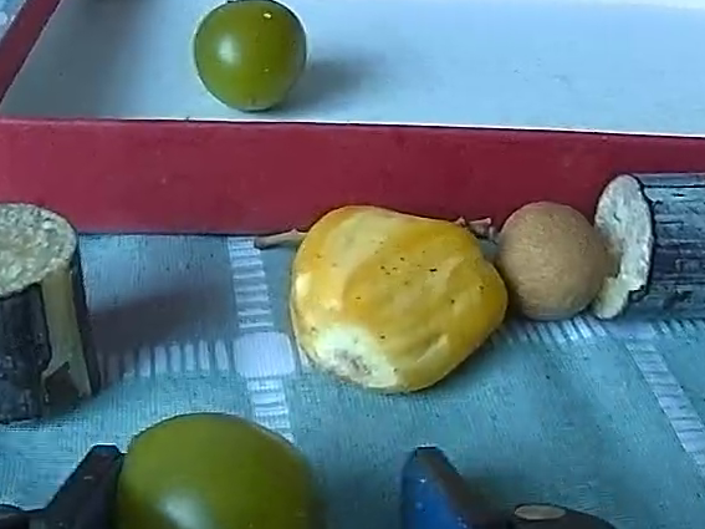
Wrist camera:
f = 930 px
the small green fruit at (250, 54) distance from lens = 27.2 cm
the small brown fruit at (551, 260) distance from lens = 20.2 cm
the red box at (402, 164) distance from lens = 21.8 cm
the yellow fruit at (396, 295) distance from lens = 18.9 cm
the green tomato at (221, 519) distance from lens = 12.9 cm
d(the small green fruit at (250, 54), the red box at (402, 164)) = 7.5 cm
